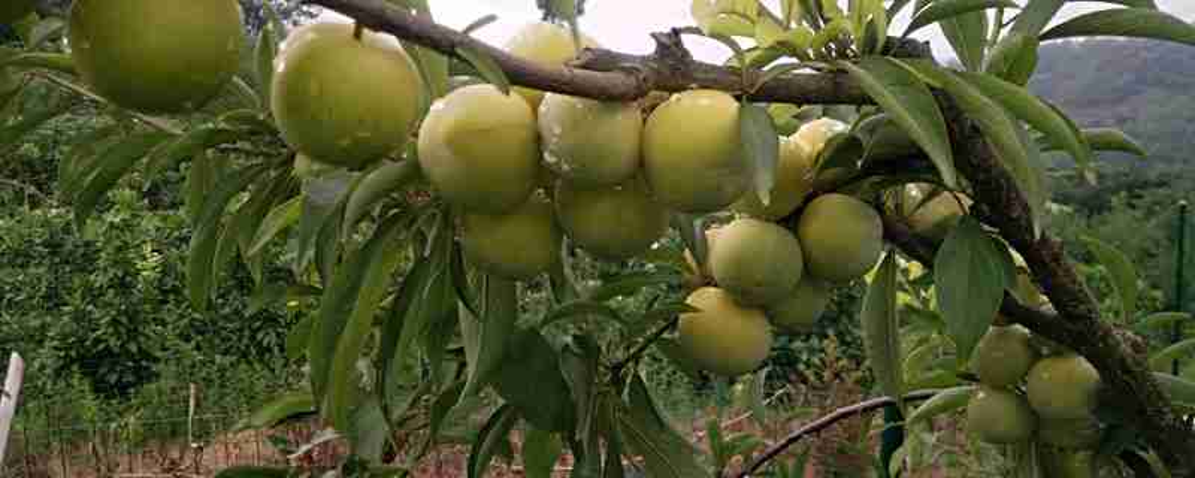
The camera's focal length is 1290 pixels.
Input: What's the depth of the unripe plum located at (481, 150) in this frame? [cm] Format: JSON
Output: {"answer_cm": 45.0}
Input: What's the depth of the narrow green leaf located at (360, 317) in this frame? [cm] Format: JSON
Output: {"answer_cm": 50.0}
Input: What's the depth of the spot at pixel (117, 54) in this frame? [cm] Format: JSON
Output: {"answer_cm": 36.5}
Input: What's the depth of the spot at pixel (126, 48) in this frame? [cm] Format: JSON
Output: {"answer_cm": 36.5}
